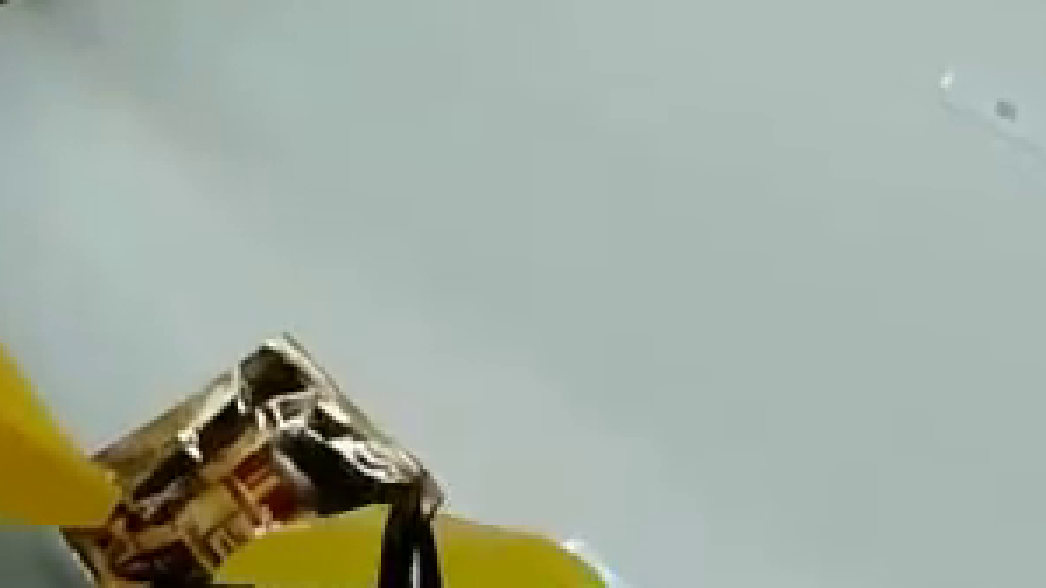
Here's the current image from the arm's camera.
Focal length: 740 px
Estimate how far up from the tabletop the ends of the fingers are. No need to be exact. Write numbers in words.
four centimetres
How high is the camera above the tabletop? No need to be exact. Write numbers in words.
seventeen centimetres
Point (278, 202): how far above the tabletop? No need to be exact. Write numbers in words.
zero centimetres
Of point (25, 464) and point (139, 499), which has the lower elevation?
point (139, 499)
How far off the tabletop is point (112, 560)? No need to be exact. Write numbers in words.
three centimetres
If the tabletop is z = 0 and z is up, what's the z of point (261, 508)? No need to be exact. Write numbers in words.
four centimetres
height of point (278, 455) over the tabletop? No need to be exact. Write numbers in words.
four centimetres
